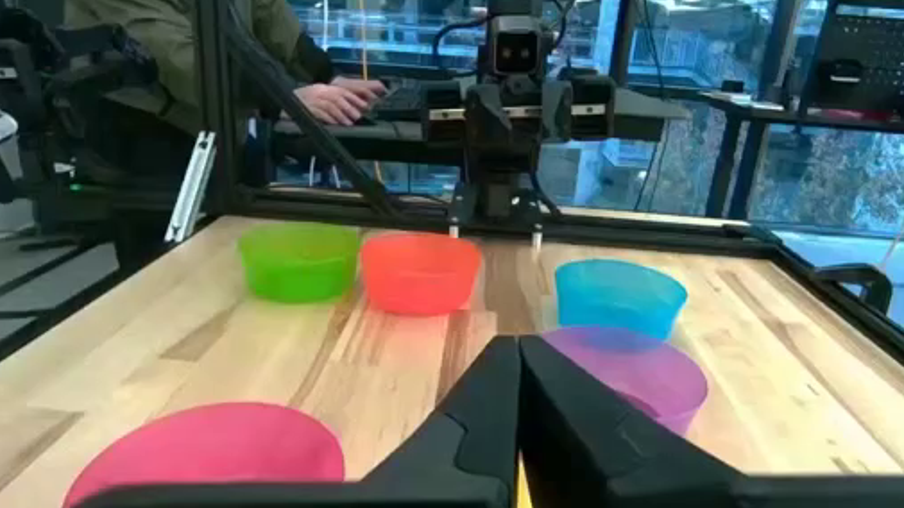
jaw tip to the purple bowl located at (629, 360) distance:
35.3 centimetres
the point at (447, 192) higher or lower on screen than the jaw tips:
higher
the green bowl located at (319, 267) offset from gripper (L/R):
14.6 centimetres left
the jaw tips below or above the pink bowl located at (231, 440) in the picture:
above
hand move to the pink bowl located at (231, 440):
13.7 centimetres left, 14.4 centimetres down and 15.9 centimetres forward
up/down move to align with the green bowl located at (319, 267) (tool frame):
13.6 centimetres down
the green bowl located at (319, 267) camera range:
53.0 centimetres
